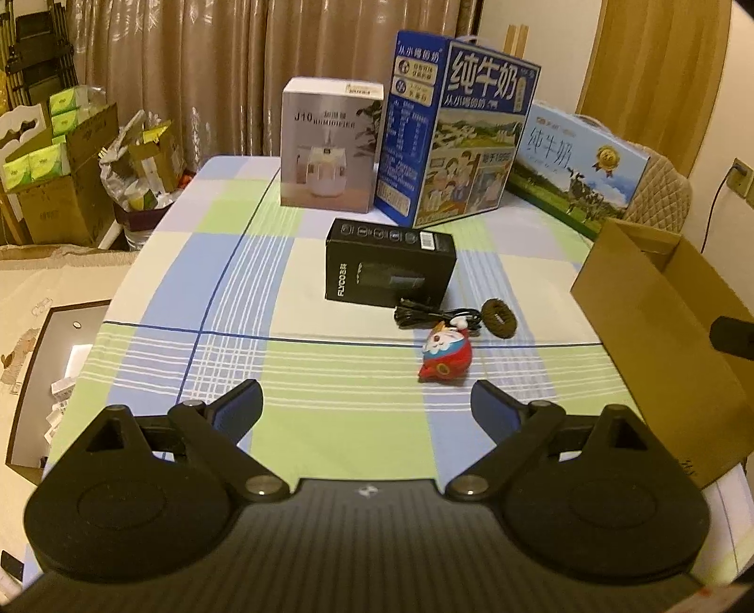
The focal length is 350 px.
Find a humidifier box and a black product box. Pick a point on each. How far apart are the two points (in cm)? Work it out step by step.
Humidifier box: at (331, 118), depth ≈ 41.4 cm
Black product box: at (378, 264), depth ≈ 34.3 cm
Gap across the image ≈ 21.0 cm
Depth gap = 41.4 − 34.3 = 7.1 cm
Distance = √(gap across the image² + depth gap²) = √(21.0² + 7.1²) = 22.2 cm
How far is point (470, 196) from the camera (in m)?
0.526
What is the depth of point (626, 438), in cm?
6.9
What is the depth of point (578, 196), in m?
0.559
